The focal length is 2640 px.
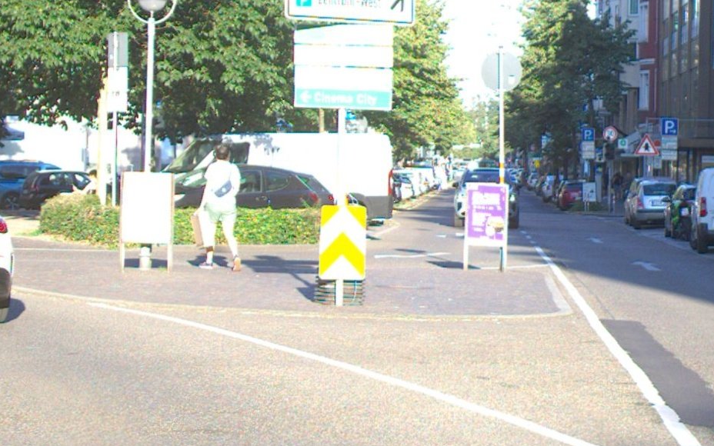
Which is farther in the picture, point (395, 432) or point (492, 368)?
point (492, 368)

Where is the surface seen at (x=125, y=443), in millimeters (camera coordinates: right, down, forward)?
(-1279, 1209, 14568)

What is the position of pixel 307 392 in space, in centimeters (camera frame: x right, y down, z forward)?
(-34, 114, 1788)

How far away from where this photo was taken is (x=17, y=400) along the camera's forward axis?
1703cm

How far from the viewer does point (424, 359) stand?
68.4 ft

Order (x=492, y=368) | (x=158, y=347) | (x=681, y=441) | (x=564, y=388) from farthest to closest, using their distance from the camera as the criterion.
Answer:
(x=158, y=347) > (x=492, y=368) > (x=564, y=388) > (x=681, y=441)

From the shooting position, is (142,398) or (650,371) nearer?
(142,398)

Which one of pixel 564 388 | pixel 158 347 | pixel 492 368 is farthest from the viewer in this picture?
pixel 158 347

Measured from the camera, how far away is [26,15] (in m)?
49.3

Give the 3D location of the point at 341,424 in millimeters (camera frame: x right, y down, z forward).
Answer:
(-90, 1193, 15777)

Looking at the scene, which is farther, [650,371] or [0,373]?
[650,371]

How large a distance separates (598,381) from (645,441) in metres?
4.19

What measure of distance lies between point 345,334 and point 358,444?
9.00 meters

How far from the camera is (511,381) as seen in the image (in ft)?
62.4

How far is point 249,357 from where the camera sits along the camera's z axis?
20691 mm

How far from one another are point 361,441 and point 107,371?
4.79 meters

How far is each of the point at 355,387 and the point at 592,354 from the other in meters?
4.19

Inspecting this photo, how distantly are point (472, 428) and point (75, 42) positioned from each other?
34233 millimetres

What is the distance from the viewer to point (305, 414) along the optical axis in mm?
16253

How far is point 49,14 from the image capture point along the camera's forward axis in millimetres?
48390

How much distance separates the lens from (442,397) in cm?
1753

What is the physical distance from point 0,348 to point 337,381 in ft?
12.2

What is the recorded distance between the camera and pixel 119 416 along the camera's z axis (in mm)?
16057
